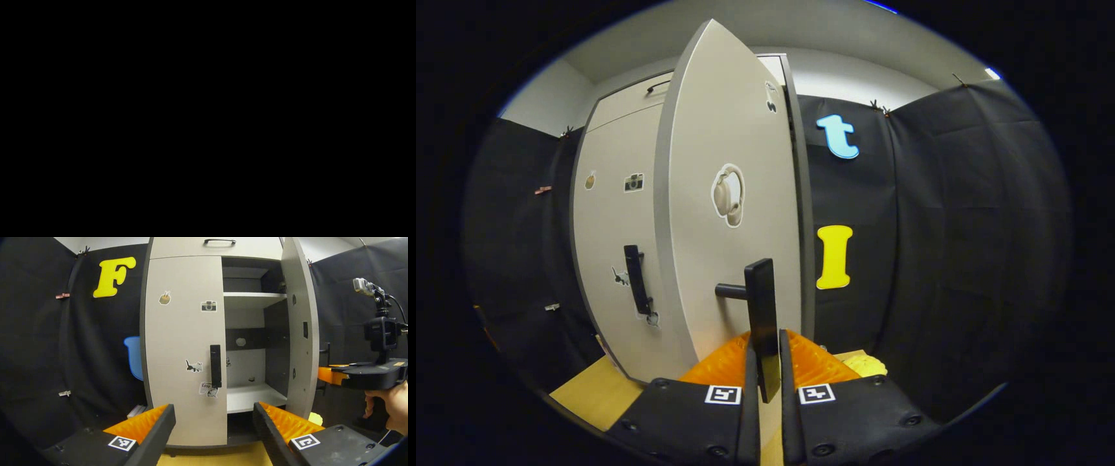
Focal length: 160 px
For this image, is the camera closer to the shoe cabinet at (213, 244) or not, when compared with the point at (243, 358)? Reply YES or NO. YES.
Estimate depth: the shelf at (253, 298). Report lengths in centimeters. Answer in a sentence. The estimated depth of the shelf at (253, 298) from the camera is 53.3 centimetres.
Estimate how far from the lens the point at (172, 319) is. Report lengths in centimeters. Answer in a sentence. The point at (172, 319) sits 48.1 centimetres from the camera.
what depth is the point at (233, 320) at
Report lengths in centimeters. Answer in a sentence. The distance between the lens and the point at (233, 320) is 77.5 centimetres.
